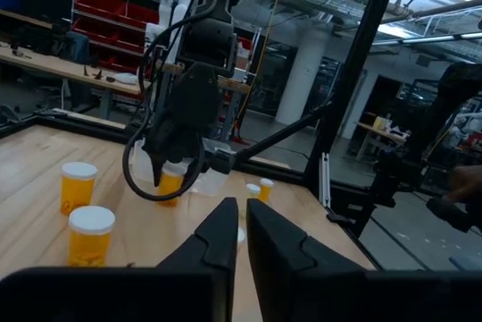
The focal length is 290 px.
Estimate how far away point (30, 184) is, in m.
0.434
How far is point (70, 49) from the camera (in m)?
2.718
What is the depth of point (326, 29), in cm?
494.1
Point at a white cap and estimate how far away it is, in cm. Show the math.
Location: (90, 220)
Edges: (69, 220), (114, 220)
Apparent size = 114 - 69 = 45 px
Actual size ≈ 4.3 cm
Distance from the camera = focal length * actual size / apparent size = 290 * 4.3 / 45 = 27.7 cm
